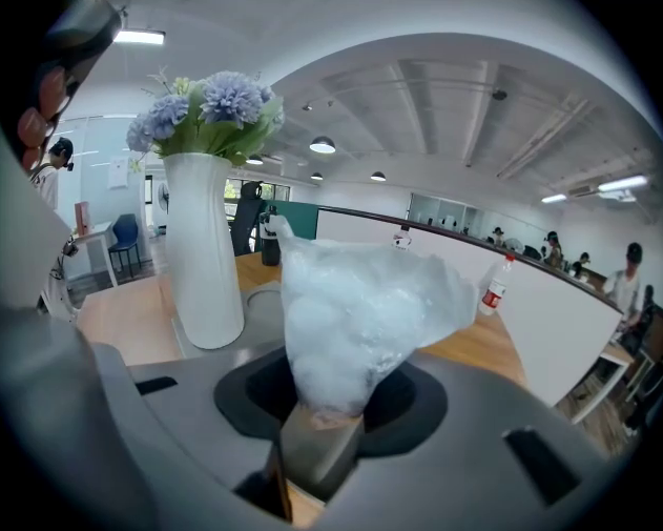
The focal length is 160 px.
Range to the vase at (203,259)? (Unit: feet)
0.5

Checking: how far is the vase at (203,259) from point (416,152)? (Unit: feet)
19.4

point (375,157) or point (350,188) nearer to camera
point (375,157)

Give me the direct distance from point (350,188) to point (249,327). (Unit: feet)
20.1

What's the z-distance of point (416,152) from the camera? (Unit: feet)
13.1

